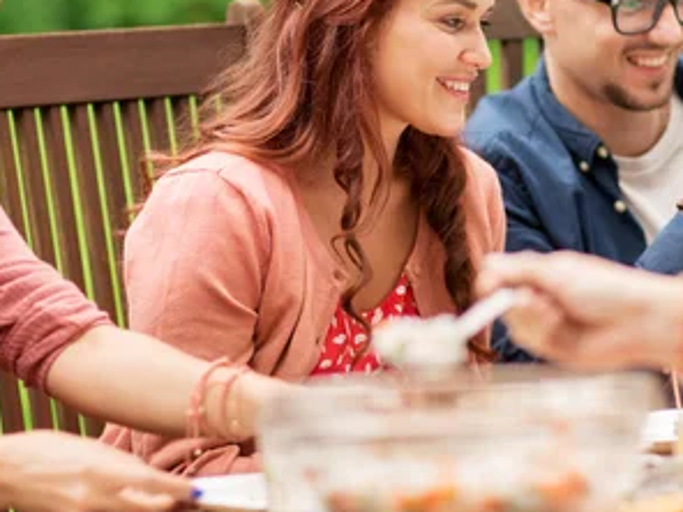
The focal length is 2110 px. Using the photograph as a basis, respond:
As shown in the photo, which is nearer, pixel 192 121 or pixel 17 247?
pixel 17 247

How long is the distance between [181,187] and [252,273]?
0.54ft

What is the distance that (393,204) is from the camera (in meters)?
3.28

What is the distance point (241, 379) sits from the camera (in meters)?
2.72

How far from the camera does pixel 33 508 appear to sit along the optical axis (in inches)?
92.1

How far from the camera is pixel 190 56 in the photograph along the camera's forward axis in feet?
12.1

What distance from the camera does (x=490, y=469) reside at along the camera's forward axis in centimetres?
162

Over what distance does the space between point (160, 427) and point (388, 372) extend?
39 centimetres

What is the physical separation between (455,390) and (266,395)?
38.6 inches

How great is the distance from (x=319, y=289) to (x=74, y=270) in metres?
0.64

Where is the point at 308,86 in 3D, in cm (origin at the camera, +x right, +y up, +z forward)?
(-5, 26, 319)

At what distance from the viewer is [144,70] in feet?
12.0

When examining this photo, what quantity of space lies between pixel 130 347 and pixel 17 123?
0.83 m

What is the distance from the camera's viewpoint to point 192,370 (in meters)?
2.74

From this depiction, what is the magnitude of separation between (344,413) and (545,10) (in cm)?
246

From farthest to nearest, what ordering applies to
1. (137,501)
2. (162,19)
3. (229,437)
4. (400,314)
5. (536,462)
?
(162,19) → (400,314) → (229,437) → (137,501) → (536,462)

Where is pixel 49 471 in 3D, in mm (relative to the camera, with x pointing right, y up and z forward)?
(-318, -235, 2334)

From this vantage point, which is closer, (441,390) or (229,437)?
(441,390)

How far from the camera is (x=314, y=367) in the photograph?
3.11 m

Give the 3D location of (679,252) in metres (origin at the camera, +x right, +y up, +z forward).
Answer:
(0.57, 0.01, 3.51)

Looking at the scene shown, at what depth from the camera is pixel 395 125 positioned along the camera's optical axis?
3.24 meters

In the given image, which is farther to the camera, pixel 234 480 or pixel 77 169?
pixel 77 169

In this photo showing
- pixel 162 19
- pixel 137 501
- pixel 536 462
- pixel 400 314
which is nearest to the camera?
pixel 536 462
